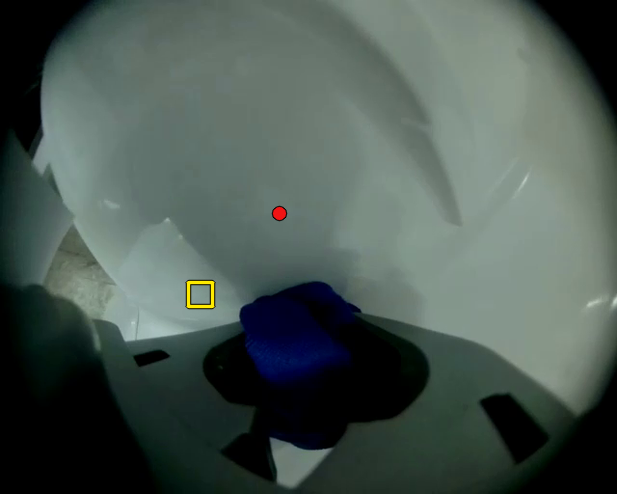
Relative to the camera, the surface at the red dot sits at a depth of 3 inches.
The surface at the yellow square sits 3 inches from the camera.
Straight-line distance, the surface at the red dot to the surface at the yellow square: 3 inches.
